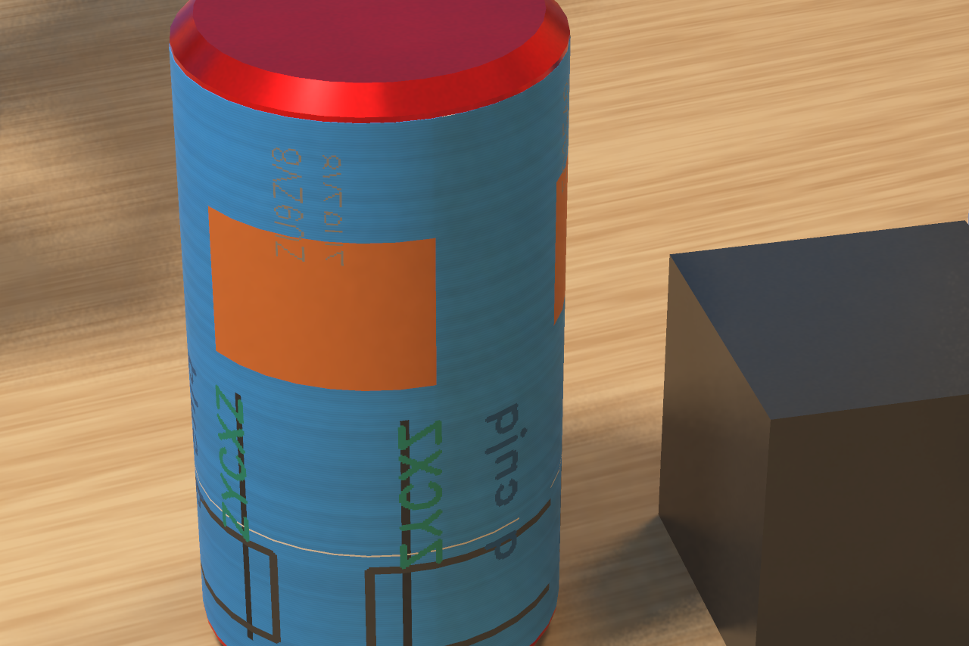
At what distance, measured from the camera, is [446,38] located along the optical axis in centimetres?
43.8

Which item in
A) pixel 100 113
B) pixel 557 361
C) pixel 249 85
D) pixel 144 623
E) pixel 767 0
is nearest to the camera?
pixel 249 85

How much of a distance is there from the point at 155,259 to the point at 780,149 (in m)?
0.16

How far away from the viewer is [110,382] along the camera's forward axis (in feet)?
1.90

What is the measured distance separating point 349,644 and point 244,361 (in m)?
0.06

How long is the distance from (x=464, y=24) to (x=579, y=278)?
0.594 ft

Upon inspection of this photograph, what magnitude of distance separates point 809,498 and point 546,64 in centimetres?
9.0

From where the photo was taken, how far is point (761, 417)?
0.46 metres

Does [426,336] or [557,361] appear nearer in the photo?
[426,336]

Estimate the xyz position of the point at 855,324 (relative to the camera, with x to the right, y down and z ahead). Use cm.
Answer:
(6.6, 0.0, 48.6)

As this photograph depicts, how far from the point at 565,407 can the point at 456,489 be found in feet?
0.37

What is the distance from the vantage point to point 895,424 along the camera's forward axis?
1.526ft

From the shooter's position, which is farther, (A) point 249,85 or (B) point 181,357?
(B) point 181,357

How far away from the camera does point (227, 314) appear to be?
45.2 cm

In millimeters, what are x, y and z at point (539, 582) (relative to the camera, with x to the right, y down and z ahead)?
(10, 47, 489)

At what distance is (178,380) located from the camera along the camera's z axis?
580mm

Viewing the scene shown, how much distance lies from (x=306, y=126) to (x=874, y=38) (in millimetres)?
336

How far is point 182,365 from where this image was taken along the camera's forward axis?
58.5cm

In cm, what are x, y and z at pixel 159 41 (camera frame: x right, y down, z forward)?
(-8.7, -7.5, 72.7)

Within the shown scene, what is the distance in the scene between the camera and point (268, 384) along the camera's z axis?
45.2 cm

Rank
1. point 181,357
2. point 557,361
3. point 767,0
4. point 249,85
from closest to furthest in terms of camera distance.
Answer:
point 249,85 → point 557,361 → point 181,357 → point 767,0

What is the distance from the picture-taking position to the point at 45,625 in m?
0.51
